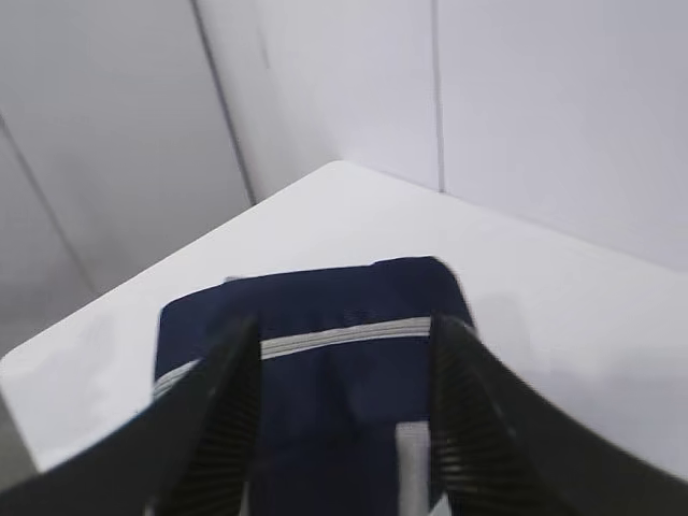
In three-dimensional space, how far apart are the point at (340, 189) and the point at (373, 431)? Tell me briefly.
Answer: 25.2in
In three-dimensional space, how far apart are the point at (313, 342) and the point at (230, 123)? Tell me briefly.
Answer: 41.5in
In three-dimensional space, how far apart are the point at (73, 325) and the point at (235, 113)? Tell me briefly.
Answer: 26.1in
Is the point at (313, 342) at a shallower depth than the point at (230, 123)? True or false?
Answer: true
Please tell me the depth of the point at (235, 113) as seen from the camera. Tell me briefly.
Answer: It's about 48.7in away.
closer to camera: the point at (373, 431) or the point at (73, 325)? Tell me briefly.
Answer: The point at (373, 431) is nearer the lens.
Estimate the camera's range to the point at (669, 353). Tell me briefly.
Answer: Roughly 20.1in.
